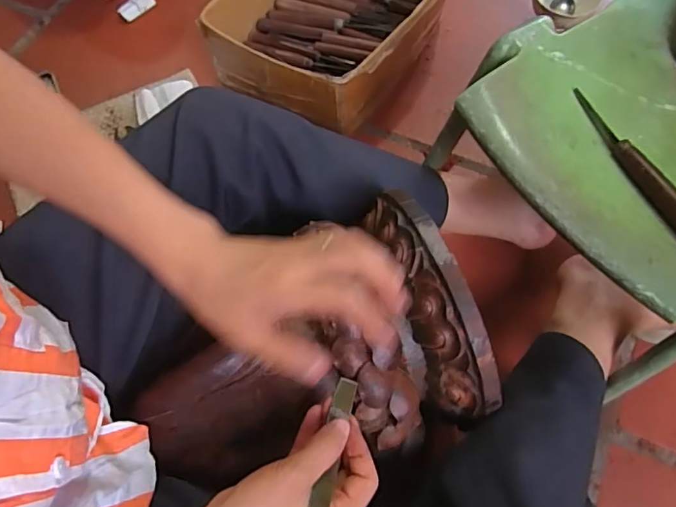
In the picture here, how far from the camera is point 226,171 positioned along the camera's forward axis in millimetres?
485

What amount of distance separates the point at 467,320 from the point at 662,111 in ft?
0.892

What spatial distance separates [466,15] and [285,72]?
1.291ft

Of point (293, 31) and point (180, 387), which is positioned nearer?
point (180, 387)

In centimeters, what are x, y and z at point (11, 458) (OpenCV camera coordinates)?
(-16.3, 10.2, 25.7)

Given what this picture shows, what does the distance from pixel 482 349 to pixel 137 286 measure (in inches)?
11.92

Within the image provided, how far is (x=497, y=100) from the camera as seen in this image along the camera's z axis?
0.458 metres

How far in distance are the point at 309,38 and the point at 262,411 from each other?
547 mm

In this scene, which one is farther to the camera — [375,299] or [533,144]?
[533,144]

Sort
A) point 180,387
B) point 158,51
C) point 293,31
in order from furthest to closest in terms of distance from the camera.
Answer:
point 158,51 → point 293,31 → point 180,387

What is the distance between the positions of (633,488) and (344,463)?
0.373m

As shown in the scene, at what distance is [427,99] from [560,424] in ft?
1.688

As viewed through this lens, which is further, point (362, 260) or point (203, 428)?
point (203, 428)

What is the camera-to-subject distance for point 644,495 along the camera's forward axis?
21.74 inches

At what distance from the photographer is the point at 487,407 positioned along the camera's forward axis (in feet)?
1.421

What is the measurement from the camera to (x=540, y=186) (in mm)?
420

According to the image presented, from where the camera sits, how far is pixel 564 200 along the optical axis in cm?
41.3

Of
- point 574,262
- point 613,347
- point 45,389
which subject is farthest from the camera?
point 574,262

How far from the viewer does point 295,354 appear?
323 mm

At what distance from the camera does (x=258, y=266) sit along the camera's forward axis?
0.323 m

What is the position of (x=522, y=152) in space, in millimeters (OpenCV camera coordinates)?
(158, -86, 435)

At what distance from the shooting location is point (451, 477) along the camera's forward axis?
408mm

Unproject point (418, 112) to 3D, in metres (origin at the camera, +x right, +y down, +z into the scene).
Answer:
(0.120, -0.210, 0.763)
